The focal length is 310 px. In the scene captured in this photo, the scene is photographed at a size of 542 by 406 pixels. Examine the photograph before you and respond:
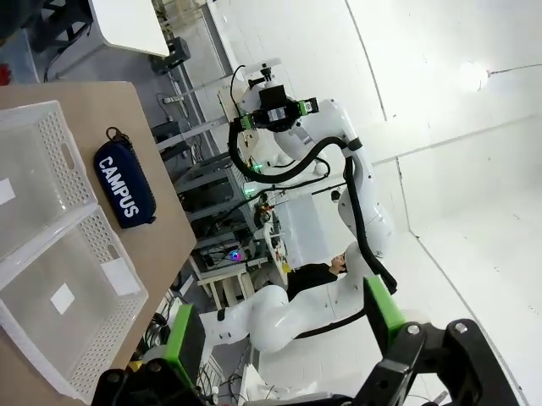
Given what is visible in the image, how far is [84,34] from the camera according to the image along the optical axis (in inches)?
64.15

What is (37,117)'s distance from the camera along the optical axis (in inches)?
17.05

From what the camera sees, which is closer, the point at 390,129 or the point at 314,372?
the point at 314,372

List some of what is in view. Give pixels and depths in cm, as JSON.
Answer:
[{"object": "pouch", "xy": [124, 183], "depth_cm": 61.9}]

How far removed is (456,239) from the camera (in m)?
3.318

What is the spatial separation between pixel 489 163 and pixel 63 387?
4.751 metres

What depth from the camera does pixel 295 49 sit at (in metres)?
3.264

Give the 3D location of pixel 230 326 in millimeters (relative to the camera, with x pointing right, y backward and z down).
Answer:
(-108, -902, 361)

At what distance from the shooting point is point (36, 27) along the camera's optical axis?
3.914ft

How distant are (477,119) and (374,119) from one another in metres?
1.496

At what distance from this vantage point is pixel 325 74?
3.353 meters

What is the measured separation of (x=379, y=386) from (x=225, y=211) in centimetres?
248.3

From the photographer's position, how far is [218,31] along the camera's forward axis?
287.2 centimetres

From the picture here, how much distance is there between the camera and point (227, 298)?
9.229 feet

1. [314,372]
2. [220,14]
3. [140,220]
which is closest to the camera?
[140,220]

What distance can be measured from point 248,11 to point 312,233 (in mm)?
2733

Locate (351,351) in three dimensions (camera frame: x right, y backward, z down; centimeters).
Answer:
(78.7, -252.5, 129.4)

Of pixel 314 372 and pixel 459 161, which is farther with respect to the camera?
pixel 459 161
